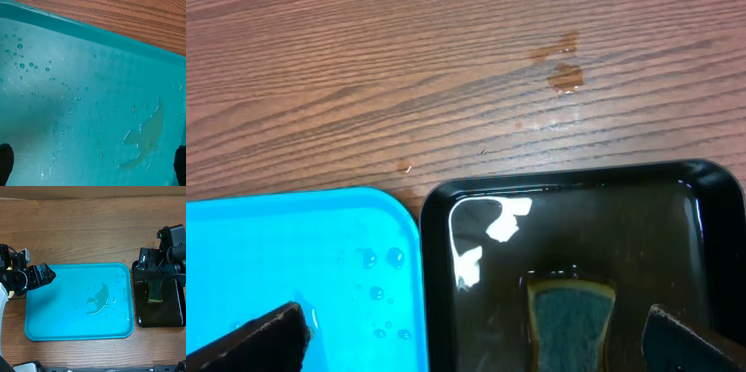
Query: The black tray located at x=721, y=217: nearer than 90 mm to the end effector's fingertips?
Result: No.
